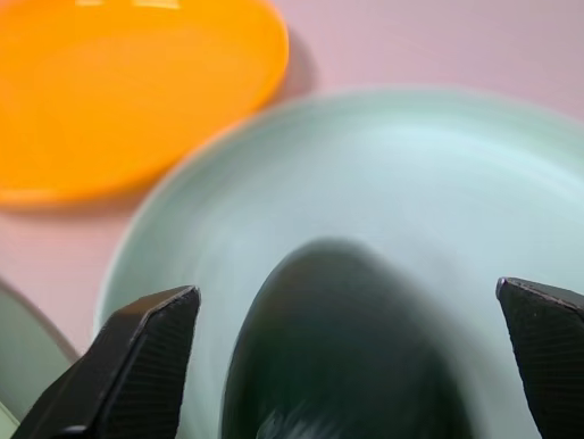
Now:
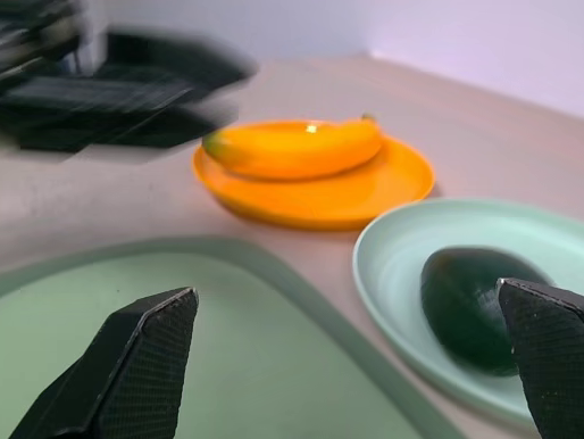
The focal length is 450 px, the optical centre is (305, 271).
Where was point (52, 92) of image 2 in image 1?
out of view
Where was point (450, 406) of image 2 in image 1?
out of view
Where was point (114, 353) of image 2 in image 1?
on the gripper
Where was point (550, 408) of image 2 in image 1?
on the gripper
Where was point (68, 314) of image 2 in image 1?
out of view
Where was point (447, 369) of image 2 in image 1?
out of view
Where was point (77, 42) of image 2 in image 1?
out of view
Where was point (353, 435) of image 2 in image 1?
out of view
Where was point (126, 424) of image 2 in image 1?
on the gripper
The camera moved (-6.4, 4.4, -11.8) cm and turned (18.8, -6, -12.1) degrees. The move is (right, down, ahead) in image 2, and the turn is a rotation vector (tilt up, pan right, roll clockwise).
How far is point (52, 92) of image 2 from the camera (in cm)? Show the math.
Same point in image 1: out of view, so can't triangulate
Depth by eye ≈ 14.0 cm
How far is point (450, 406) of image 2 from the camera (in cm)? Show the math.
Same point in image 1: out of view, so can't triangulate
Depth by eye ≈ 19.1 cm
